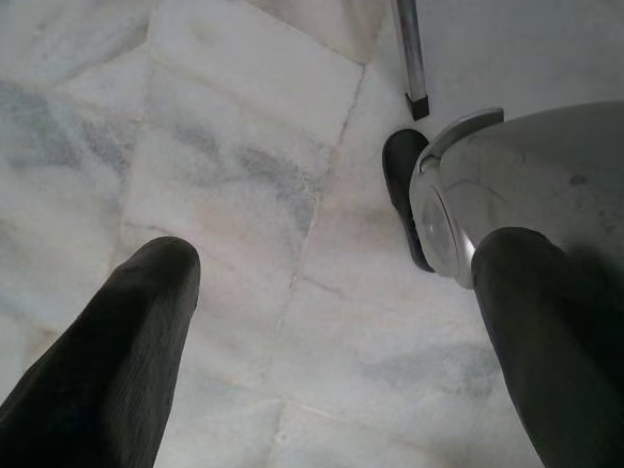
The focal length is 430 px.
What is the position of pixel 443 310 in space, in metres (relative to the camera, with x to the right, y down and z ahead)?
(0.183, 0.106, 0.595)

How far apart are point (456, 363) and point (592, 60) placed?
428 millimetres

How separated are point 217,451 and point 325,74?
0.576 m

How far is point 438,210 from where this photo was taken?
0.936ft

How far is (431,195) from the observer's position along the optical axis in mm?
305

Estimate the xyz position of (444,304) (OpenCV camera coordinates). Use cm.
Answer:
(18.4, 9.8, 59.4)

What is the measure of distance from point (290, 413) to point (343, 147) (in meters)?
0.396

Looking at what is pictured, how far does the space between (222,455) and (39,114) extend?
0.571 meters

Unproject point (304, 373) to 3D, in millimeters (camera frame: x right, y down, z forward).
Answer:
(-11, 204, 622)

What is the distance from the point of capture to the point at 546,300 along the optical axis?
7.3 cm

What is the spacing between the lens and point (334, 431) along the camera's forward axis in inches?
24.82

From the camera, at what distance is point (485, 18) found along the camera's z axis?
1.745 feet

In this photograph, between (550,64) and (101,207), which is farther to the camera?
(101,207)

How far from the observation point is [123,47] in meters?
0.571

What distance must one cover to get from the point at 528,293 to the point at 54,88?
67.9 cm

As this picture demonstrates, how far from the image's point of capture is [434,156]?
1.009ft

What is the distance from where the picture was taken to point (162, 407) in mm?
78

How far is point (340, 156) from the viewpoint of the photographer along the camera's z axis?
0.573 m

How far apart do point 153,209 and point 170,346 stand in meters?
0.558
